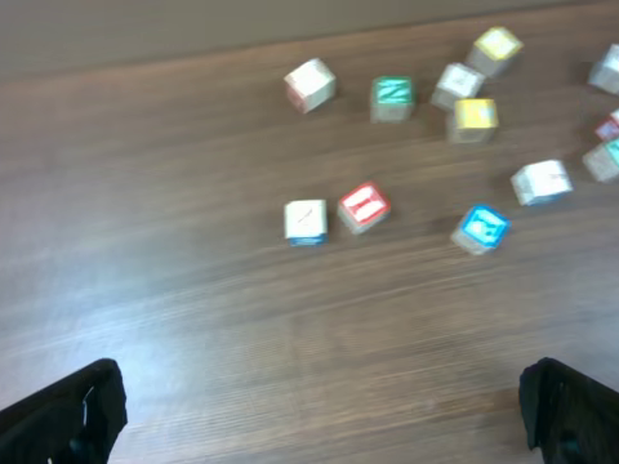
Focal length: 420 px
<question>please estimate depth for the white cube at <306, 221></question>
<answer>35.9 centimetres</answer>
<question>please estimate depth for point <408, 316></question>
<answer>36.3 centimetres</answer>
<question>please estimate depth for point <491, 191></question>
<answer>39.2 centimetres</answer>
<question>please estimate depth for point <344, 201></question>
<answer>36.3 centimetres</answer>
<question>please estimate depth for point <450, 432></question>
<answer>33.6 centimetres</answer>
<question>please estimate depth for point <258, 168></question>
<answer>40.7 centimetres</answer>
